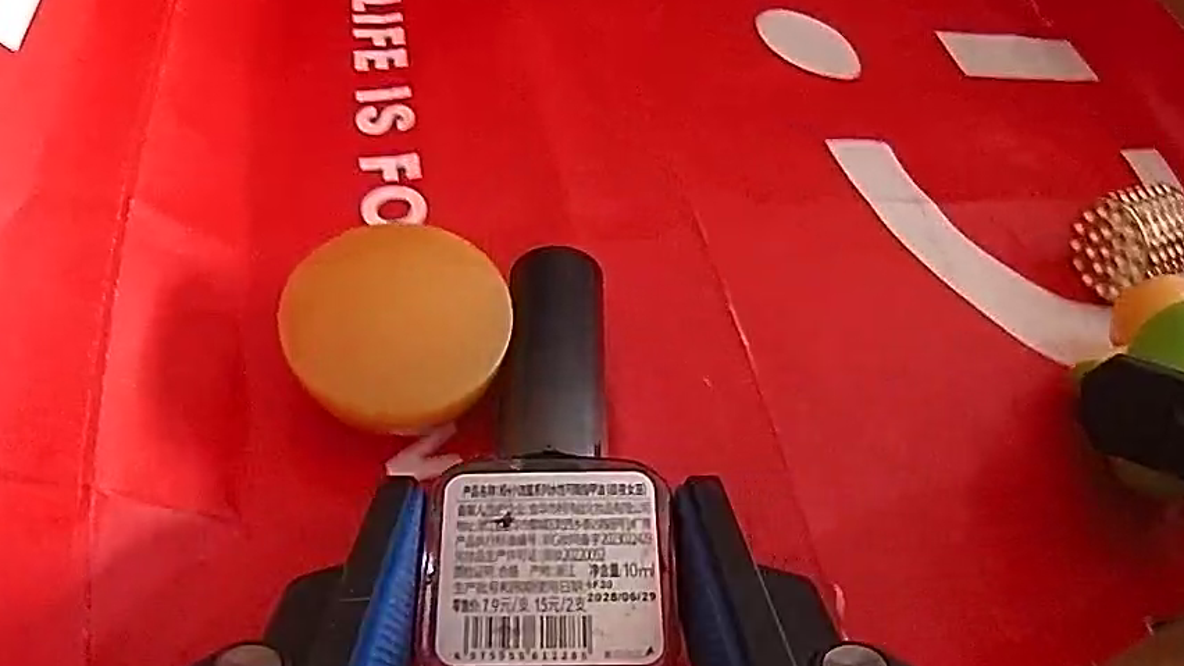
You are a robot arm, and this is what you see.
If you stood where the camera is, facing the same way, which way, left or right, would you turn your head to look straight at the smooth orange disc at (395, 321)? left
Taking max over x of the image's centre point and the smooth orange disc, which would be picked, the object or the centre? the centre
